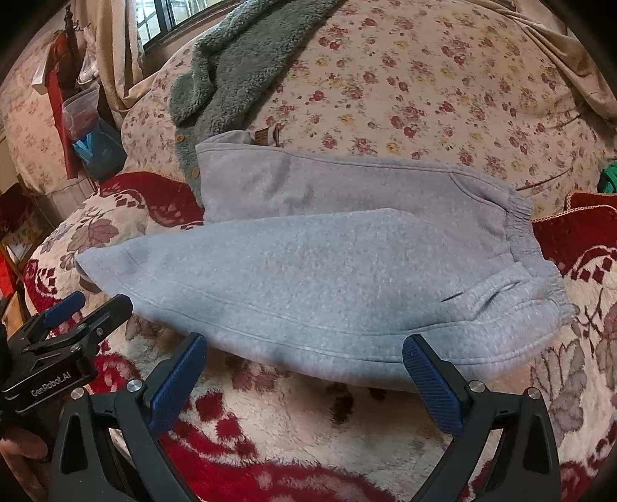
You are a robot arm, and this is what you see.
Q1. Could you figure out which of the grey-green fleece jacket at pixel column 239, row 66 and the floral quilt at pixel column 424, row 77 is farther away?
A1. The grey-green fleece jacket, it's more distant.

